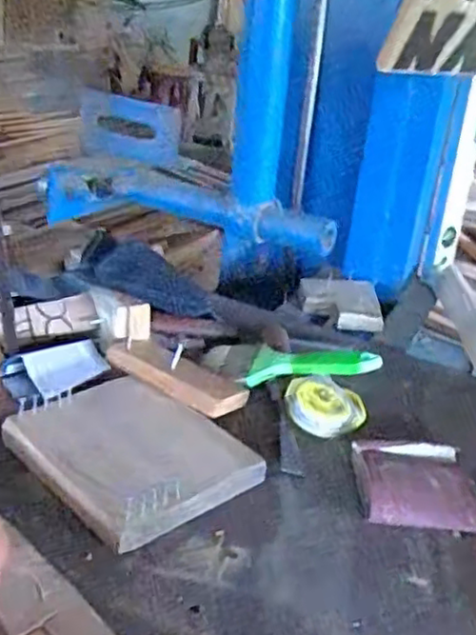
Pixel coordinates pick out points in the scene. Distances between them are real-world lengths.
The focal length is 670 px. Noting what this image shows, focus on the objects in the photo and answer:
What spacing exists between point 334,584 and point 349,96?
2.149 ft

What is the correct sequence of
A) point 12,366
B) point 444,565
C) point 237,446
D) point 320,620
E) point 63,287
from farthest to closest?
point 63,287
point 12,366
point 237,446
point 444,565
point 320,620

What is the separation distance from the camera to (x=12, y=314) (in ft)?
2.344

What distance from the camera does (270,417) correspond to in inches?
25.83

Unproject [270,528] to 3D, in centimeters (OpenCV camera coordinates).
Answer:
(2.6, 16.6, 54.2)

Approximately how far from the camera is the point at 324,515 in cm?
55.7

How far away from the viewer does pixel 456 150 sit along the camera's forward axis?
0.949 metres

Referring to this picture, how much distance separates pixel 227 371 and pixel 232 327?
12.2 centimetres

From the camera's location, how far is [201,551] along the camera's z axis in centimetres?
51.3

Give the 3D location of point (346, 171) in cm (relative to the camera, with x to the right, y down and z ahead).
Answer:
(16.0, -21.6, 97.6)

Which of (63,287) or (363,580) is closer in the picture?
(363,580)

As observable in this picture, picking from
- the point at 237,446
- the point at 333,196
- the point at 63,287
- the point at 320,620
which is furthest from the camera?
the point at 333,196

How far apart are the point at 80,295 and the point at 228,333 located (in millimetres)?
183

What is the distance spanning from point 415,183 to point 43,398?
0.614 m

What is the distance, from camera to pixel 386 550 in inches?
20.77

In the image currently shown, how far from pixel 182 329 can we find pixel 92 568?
33.6 centimetres

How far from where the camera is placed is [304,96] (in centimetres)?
95.3

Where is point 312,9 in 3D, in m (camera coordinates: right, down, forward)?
(0.099, -0.411, 0.868)

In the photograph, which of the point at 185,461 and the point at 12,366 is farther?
the point at 12,366

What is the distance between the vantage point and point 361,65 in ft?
2.846

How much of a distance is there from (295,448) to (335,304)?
310mm

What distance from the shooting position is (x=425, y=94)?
886 millimetres

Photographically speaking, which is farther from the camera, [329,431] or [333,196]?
[333,196]
